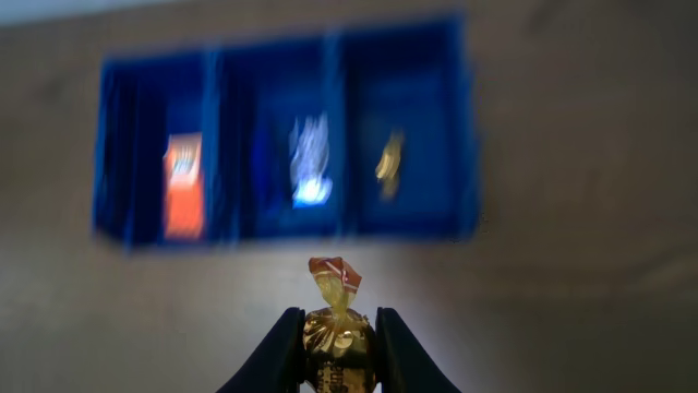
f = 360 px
[INFO] the spot at pixel (552, 276) camera depth: 11 inches
[INFO] farther one between the spot at pixel (501, 221) and the spot at pixel (147, 322): The spot at pixel (147, 322)
[INFO] the spot at pixel (225, 269) observed depth: 13 inches
[INFO] depth of the spot at pixel (49, 158): 14 inches
[INFO] estimated depth of the spot at pixel (197, 91): 12 inches
[INFO] depth to the spot at pixel (170, 259): 13 inches
[INFO] measured distance the spot at pixel (225, 269) to the spot at pixel (49, 158): 8 inches
